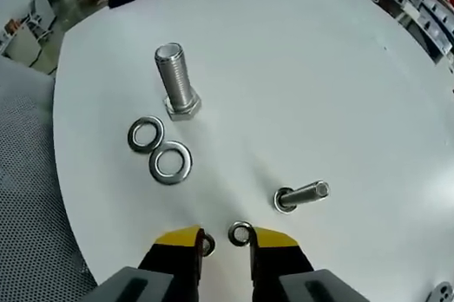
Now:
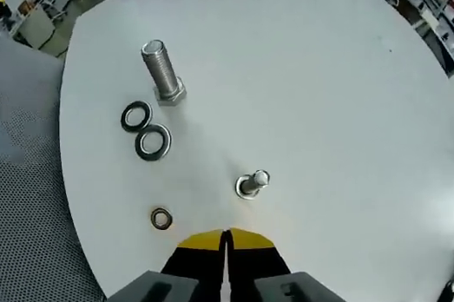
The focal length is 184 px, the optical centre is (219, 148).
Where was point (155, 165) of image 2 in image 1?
[176, 188]
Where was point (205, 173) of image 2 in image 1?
[235, 192]
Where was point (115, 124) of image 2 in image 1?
[121, 144]
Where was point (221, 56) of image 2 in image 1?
[232, 64]
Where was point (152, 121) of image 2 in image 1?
[165, 138]
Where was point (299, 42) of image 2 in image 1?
[304, 45]
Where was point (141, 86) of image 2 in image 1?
[146, 100]
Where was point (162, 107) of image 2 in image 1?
[176, 122]
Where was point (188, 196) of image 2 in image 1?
[219, 219]
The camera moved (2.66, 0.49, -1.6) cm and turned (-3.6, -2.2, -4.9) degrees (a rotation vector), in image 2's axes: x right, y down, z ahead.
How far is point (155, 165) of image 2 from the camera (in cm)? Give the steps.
In image 1: (176, 188)
Lens distortion: small
With the camera's turn undone = (176, 188) rotated by (3.6, 2.2, 4.9) degrees = (181, 172)
Shift in x = 181 - 155 = 26 px
Pixels from centre = 181 - 219 = -38 px
Depth = (focal length · move right - pixels from centre · move ahead) / shift = (184 · 2.66 - (-38) · (-1.6)) / 26 = (489.44 - 60.8) / 26 = 428.64 / 26 = 16.5 cm
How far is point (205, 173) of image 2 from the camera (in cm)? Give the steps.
In image 1: (235, 192)
Lens distortion: small
With the camera's turn undone = (235, 192) rotated by (3.6, 2.2, 4.9) degrees = (239, 182)
Shift in x = 239 - 205 = 34 px
Pixels from centre = 239 - 219 = 20 px
Depth = (focal length · move right - pixels from centre · move ahead) / shift = (184 · 2.66 - 20 · (-1.6)) / 34 = (489.44 - (-32)) / 34 = 521.44 / 34 = 15.3 cm
